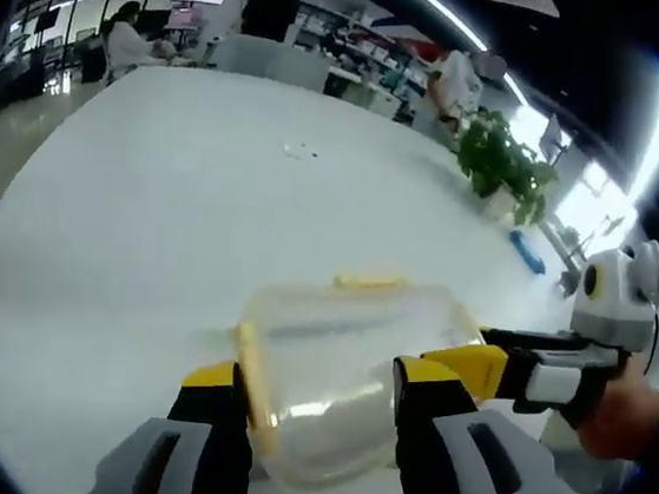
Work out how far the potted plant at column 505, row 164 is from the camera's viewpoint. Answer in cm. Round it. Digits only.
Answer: 53
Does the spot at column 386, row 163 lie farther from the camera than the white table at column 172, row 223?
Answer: yes
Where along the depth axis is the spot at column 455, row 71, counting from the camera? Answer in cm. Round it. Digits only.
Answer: 104
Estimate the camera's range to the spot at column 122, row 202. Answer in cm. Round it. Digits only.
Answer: 19
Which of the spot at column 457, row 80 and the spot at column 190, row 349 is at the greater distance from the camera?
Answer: spot at column 457, row 80
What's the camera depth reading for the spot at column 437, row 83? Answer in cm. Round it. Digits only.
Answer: 112
